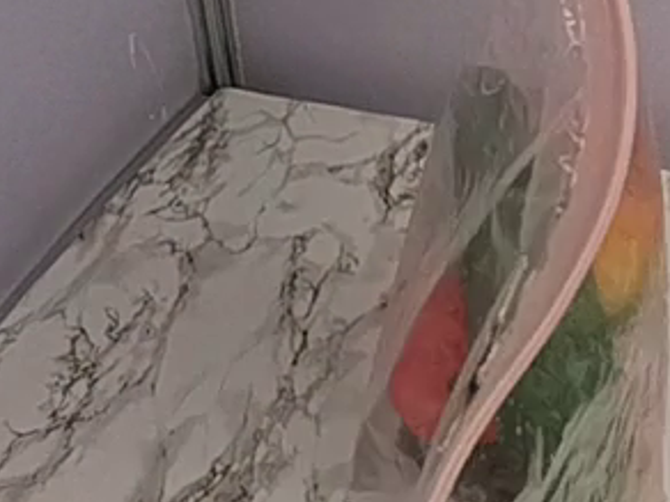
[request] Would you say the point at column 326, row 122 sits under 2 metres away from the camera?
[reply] Yes.
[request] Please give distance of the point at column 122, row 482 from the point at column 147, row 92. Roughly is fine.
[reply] I'd say 0.39 metres.
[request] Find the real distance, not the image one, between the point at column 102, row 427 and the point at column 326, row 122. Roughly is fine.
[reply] I get 0.35 metres.
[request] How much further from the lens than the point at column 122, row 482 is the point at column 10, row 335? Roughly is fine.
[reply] It's 0.10 metres farther away.
